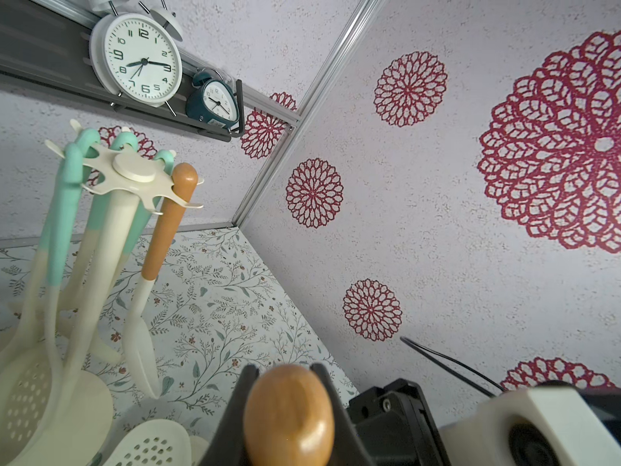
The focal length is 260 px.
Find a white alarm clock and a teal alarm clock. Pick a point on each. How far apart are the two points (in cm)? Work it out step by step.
White alarm clock: pixel (136, 62), depth ≈ 34.7 cm
Teal alarm clock: pixel (211, 102), depth ≈ 47.9 cm
Offset across the image ≈ 6.1 cm
Depth offset = 47.9 − 34.7 = 13.2 cm
Distance = √(offset across the image² + depth offset²) = √(6.1² + 13.2²) = 14.5 cm
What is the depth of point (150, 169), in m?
0.19
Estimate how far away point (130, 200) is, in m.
0.19
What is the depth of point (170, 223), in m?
0.22
